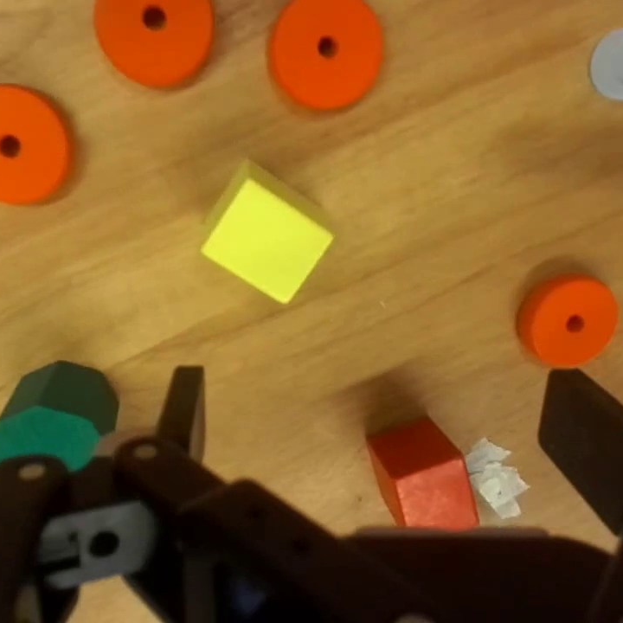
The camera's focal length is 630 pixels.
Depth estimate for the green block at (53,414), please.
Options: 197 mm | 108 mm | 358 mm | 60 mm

197 mm

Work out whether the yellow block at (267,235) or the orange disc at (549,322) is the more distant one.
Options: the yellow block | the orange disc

the orange disc

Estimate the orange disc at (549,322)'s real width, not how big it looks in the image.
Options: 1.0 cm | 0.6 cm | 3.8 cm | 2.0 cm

3.8 cm

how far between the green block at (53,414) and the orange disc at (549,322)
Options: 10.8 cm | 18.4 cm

18.4 cm

